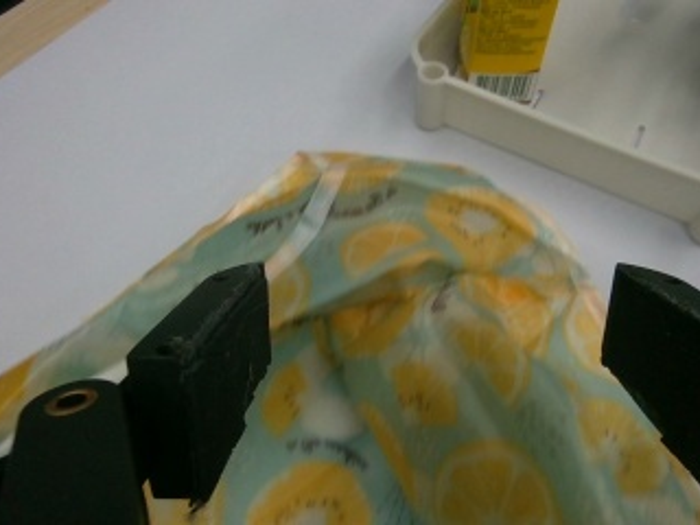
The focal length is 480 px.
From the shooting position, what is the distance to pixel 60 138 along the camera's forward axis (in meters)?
0.298

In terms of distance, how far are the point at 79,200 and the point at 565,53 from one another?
1.020 ft

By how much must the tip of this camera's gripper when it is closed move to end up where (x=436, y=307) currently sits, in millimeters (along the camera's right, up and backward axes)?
(11, -9, -60)

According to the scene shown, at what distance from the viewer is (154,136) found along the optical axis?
0.963 ft

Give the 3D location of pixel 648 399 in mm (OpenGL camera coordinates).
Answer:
(53, -24, -79)

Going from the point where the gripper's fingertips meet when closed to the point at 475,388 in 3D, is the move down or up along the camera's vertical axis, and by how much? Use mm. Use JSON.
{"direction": "down", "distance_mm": 34}

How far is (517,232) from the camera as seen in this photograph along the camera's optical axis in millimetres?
187

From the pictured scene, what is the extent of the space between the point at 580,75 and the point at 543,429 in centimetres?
25.1

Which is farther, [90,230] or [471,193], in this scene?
[90,230]

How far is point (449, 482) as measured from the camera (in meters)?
0.153

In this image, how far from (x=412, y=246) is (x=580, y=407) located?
0.255ft

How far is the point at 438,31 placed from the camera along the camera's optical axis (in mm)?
279

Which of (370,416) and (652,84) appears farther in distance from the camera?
(652,84)

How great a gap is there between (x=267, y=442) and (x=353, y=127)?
7.14 inches

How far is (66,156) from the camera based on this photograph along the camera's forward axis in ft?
0.952

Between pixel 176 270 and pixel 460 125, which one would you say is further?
pixel 460 125

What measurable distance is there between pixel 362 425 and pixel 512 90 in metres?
0.208

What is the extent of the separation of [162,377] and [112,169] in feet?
0.823

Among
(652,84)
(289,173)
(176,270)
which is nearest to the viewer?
(176,270)

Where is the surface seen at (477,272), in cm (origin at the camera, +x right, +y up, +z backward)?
(5.2, -0.4, -18.7)

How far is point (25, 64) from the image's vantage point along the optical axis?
1.090 ft

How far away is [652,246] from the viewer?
0.750 feet

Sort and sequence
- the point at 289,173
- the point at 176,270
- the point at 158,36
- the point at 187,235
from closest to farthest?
the point at 176,270 < the point at 289,173 < the point at 187,235 < the point at 158,36

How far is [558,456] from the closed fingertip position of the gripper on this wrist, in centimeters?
6.1

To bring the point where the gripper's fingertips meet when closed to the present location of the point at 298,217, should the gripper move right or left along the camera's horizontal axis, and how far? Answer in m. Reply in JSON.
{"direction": "left", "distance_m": 0.039}

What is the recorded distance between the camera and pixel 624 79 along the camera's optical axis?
28.8 cm

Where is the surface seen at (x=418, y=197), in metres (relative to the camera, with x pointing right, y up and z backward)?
(0.026, 0.025, -0.179)
